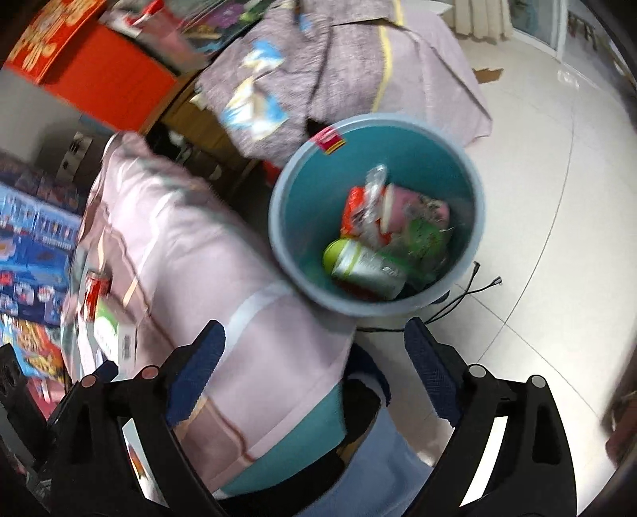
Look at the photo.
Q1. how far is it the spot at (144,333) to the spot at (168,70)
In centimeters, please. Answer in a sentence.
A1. The distance of the spot at (144,333) from the spot at (168,70) is about 62.2 cm.

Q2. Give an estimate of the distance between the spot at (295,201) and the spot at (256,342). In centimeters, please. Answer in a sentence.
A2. As the crow flies, the spot at (295,201) to the spot at (256,342) is 18.6 cm.

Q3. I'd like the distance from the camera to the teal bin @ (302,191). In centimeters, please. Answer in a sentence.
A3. Along the camera's viewing axis, the teal bin @ (302,191) is 30.9 cm out.

